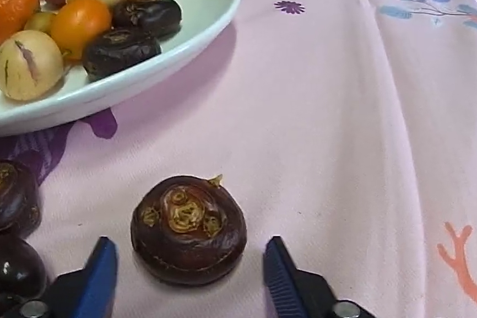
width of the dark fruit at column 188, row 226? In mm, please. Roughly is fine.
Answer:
~40 millimeters
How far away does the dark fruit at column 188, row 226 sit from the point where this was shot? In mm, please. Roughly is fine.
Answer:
~111 millimeters
